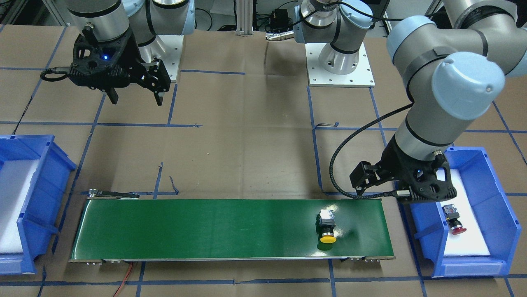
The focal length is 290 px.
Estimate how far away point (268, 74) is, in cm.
109.9
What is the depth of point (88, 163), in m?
0.879
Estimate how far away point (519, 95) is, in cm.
111.3
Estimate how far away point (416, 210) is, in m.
0.820
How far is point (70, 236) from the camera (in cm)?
76.9
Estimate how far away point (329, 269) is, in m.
0.764
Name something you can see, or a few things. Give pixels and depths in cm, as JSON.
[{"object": "aluminium frame post", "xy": [244, 8], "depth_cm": 108.7}, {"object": "red black wire pair", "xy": [131, 265], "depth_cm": 73.5}]
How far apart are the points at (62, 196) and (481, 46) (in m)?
1.011
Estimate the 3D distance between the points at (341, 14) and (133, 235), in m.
0.897
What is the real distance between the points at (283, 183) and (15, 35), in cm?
121.9
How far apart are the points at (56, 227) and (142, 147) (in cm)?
31.2
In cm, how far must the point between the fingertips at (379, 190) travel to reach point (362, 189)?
6.1
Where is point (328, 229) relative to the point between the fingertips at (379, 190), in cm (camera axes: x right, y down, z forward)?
-8.0, 11.6, 11.8
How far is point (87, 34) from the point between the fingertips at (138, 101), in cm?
18.6
